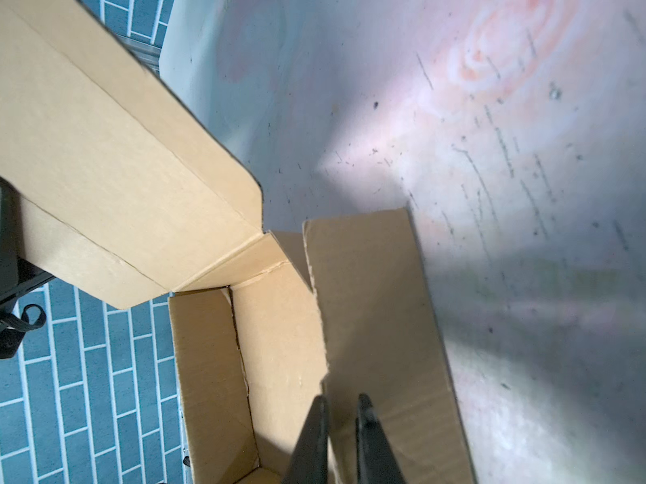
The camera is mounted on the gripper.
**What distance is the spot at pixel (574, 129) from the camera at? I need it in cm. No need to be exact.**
8 cm

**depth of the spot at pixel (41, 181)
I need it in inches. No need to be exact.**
7 in

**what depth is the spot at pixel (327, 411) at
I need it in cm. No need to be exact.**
9 cm

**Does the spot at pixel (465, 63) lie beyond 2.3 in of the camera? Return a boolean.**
True

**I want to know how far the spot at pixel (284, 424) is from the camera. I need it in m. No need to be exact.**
0.20 m

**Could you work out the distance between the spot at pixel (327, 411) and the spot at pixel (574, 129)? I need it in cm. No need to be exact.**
11 cm

